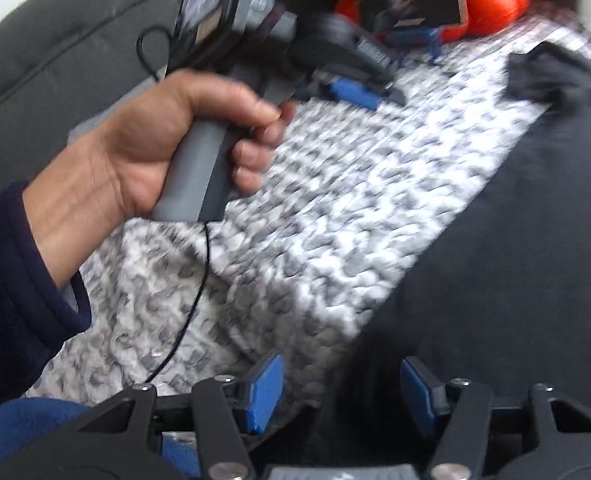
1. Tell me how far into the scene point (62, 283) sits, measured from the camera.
about 0.186 m
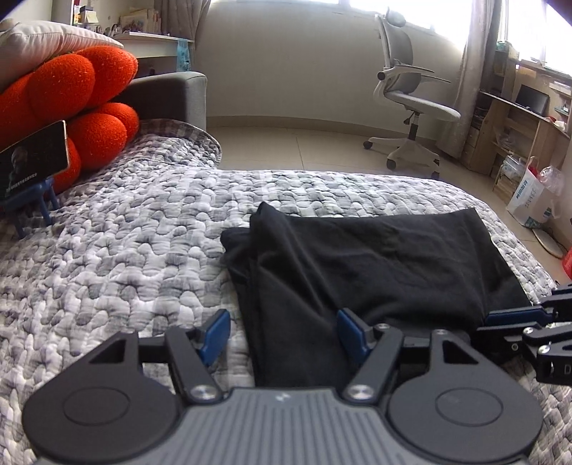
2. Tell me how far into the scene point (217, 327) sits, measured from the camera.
about 0.123 m
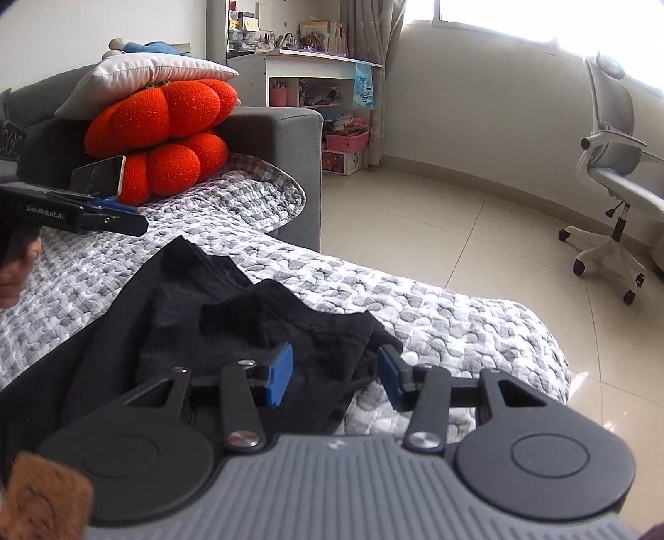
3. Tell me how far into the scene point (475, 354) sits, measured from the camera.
about 0.235 m
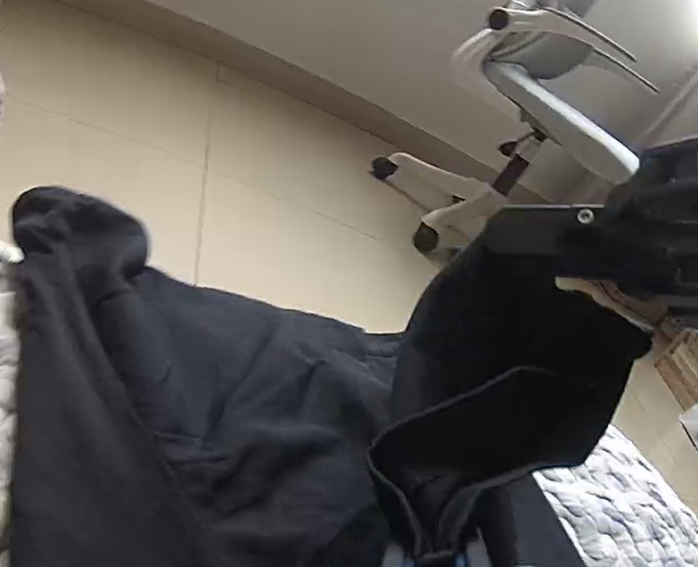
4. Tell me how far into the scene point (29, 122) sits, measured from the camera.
about 1.151 m
